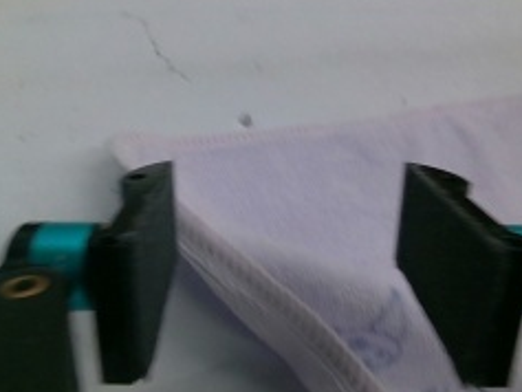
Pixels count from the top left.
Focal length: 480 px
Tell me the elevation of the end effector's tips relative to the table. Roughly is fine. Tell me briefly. The tips are 0.04 meters up.
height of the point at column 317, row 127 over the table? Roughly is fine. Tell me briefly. It's 0.00 meters up.
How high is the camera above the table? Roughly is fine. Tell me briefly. The camera is at 0.12 meters.
